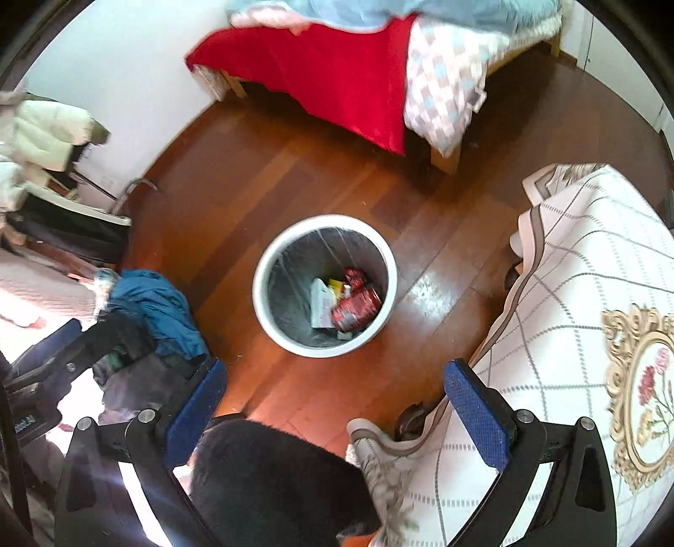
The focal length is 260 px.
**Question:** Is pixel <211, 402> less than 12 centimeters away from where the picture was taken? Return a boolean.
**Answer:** True

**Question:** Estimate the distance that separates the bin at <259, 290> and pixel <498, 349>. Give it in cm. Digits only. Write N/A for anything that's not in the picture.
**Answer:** 39.0

